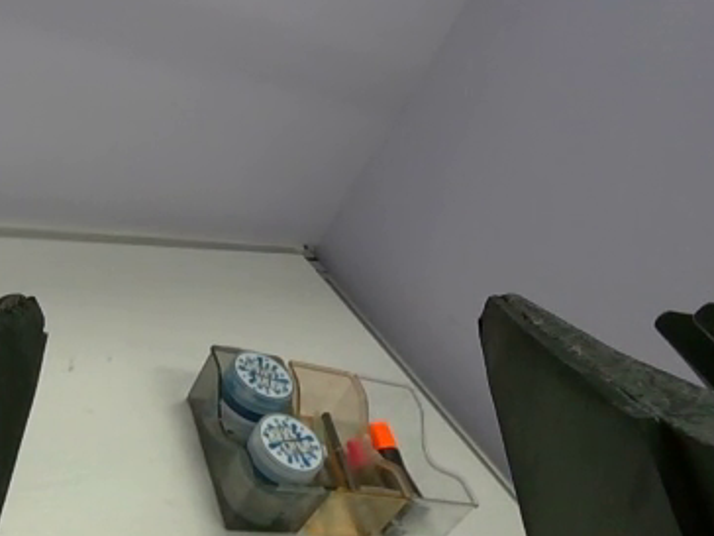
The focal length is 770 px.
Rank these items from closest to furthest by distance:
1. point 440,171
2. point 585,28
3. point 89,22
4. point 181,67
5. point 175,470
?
point 175,470, point 89,22, point 181,67, point 585,28, point 440,171

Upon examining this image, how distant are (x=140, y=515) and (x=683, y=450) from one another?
574mm

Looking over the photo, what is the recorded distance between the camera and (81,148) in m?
0.792

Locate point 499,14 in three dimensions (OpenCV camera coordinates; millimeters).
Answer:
(178, -319, 968)

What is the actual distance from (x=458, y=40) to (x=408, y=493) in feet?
1.944

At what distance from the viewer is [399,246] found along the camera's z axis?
3.515 feet

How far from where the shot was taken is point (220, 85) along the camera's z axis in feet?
2.791

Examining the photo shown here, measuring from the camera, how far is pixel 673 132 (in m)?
0.832

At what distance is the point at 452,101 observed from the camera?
101.5 cm

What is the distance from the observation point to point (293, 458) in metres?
0.627

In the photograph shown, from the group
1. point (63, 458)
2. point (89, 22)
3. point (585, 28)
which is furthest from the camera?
point (585, 28)

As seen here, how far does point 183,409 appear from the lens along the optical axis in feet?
2.334

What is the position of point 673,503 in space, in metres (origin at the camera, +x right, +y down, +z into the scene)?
(0.031, 0.023, 0.080)

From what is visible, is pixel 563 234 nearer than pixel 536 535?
No

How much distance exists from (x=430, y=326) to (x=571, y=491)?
0.933 metres

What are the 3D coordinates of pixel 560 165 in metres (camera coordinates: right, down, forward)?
(0.236, -0.120, 0.916)

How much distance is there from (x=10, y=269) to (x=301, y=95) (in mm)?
404

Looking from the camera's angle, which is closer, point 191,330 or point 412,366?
point 191,330

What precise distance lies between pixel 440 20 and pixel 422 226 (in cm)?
27.1

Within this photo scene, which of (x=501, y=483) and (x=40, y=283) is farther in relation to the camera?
(x=501, y=483)

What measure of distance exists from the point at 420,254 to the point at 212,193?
0.953 feet

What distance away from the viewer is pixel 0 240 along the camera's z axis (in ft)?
2.492

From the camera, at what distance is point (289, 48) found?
874 mm
